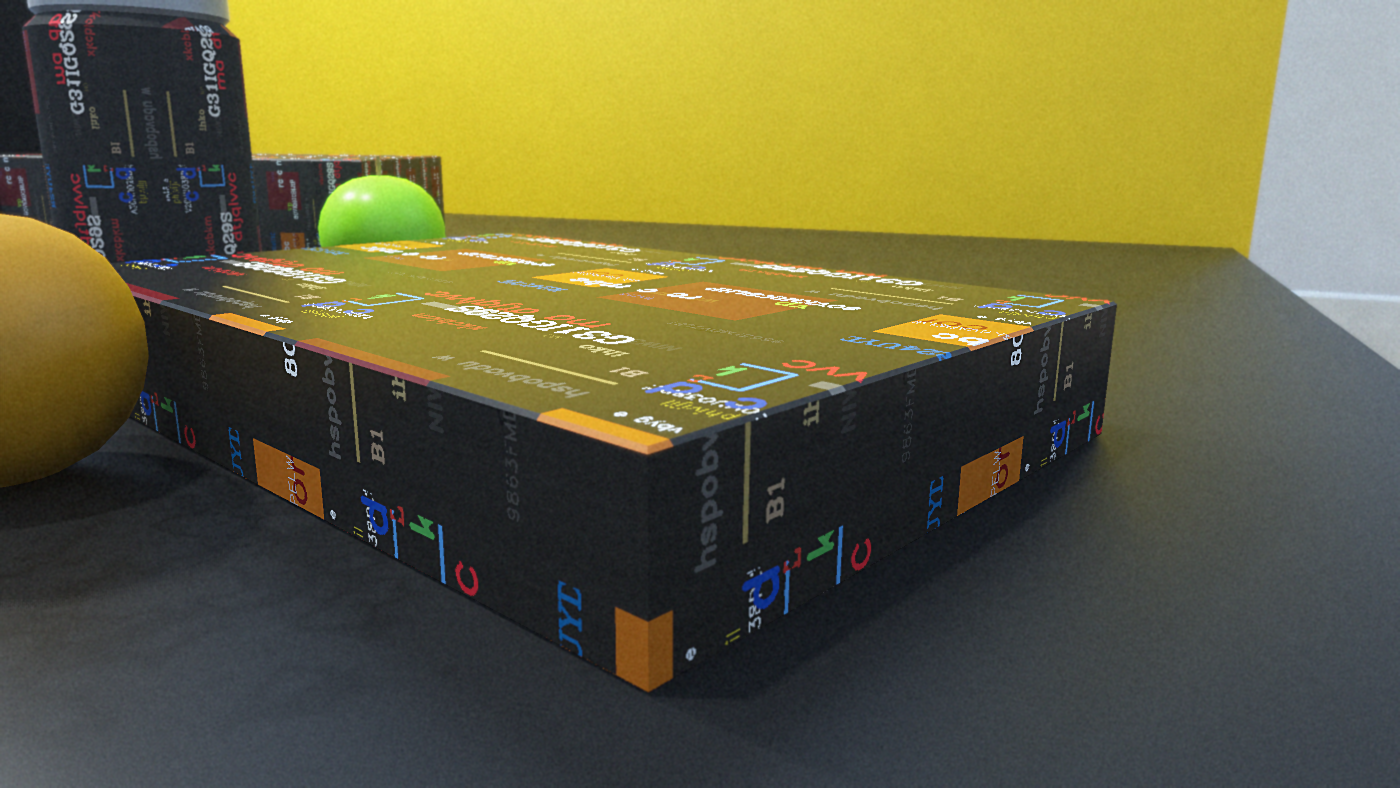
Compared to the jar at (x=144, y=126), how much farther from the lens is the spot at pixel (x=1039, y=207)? Depth-wise, the spot at pixel (x=1039, y=207) exceeds the jar at (x=144, y=126) by 0.429 m.
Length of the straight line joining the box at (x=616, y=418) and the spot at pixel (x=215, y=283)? The estimated distance from the spot at pixel (x=215, y=283) to the box at (x=616, y=418) is 0.174 m.
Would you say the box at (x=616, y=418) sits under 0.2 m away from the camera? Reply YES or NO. YES
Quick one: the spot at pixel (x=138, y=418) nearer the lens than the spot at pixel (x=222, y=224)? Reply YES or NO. YES
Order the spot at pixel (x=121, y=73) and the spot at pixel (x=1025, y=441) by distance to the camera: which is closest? Measured from the camera, the closer of the spot at pixel (x=121, y=73) and the spot at pixel (x=1025, y=441) is the spot at pixel (x=1025, y=441).
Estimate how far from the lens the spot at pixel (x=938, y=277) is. Relative to the camera, the spot at pixel (x=938, y=277) sits at a depth of 0.561 m.
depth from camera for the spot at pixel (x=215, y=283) Measured from the camera, the spot at pixel (x=215, y=283) is 0.261 m away.
